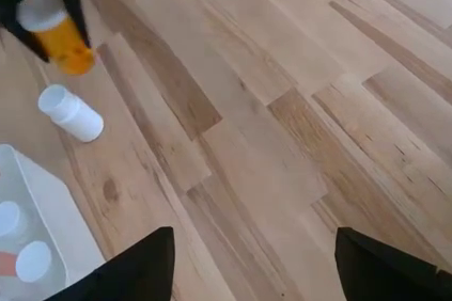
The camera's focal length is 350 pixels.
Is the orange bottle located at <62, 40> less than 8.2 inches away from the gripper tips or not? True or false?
false
